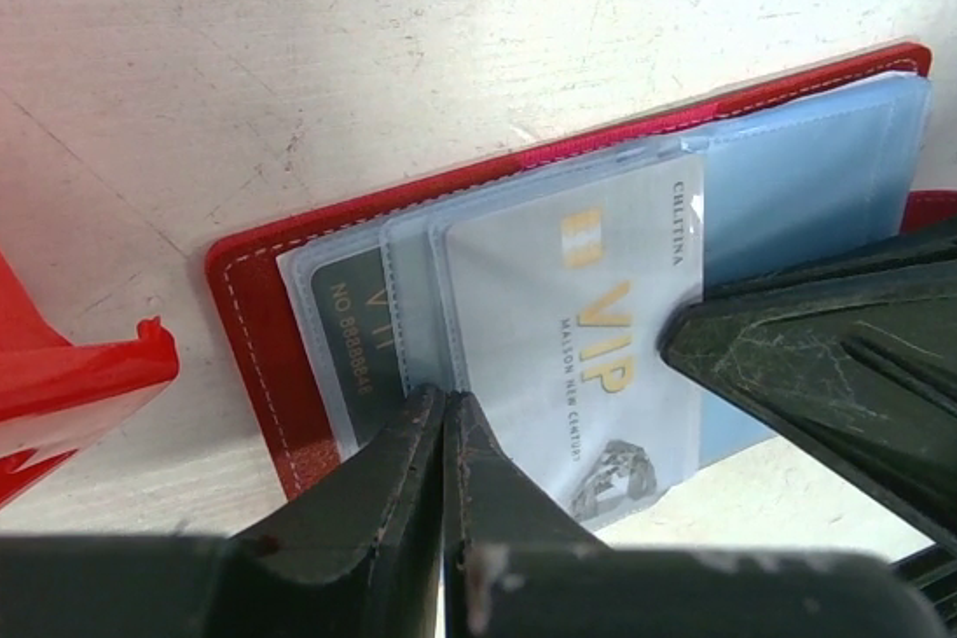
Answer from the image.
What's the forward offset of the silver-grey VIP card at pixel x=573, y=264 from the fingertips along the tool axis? 2.1cm
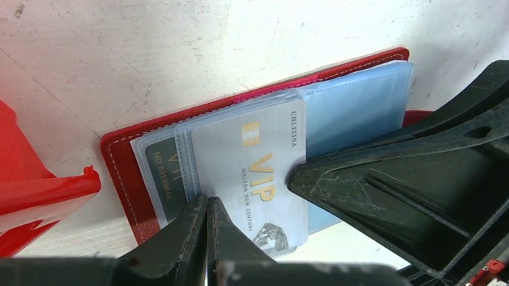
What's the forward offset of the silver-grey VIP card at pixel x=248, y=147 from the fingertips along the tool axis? 1.8cm
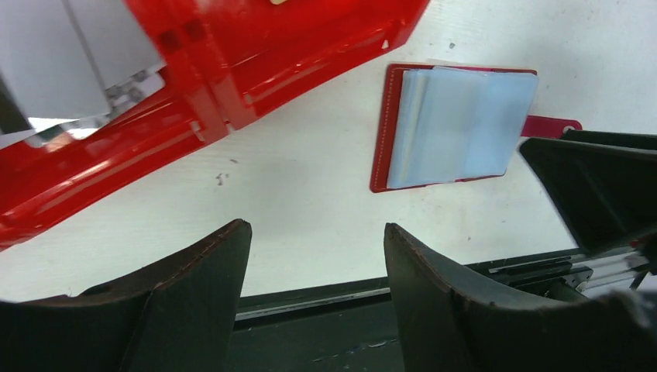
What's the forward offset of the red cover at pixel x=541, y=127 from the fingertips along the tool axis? 17.6cm
